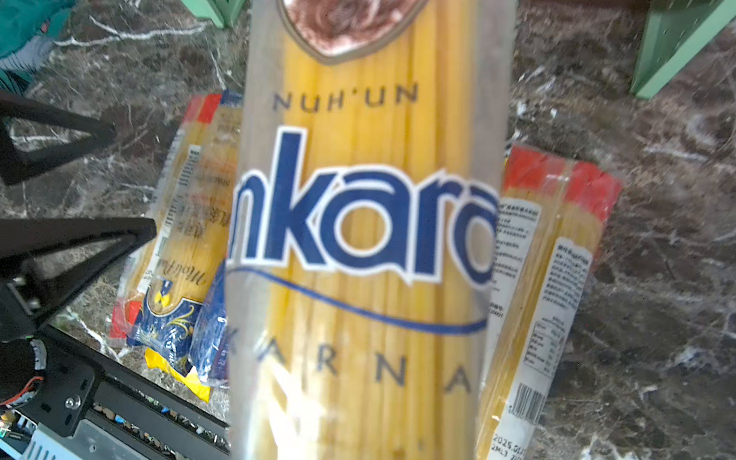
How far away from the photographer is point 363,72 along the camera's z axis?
0.07 meters

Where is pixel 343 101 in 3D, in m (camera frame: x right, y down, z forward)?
(-0.005, -0.023, 0.065)

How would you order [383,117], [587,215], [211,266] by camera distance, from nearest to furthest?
[383,117], [587,215], [211,266]

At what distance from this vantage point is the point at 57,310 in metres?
0.18

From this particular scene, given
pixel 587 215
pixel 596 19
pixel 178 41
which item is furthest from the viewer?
pixel 178 41

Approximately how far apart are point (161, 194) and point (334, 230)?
38.4 cm

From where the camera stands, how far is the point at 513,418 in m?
0.23

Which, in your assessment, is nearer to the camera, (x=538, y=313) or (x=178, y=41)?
(x=538, y=313)

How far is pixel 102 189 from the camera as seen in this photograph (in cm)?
42.6

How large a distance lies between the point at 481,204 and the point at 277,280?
0.04 meters

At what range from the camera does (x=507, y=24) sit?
0.234ft

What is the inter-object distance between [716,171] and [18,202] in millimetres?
813

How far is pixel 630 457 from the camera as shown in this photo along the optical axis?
10.83 inches

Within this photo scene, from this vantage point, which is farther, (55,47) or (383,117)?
(55,47)

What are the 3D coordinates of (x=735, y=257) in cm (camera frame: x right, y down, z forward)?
(30.3, 2.1, 30.1)

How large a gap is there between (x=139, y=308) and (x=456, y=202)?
35.9 cm

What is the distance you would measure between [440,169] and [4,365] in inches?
19.30

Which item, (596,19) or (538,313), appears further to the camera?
(596,19)

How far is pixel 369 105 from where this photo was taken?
0.209 ft

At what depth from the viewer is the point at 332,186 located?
62 mm

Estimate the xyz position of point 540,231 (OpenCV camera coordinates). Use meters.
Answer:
(0.131, 0.002, 0.268)

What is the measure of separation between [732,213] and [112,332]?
61.1 cm

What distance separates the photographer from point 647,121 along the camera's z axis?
1.118 ft
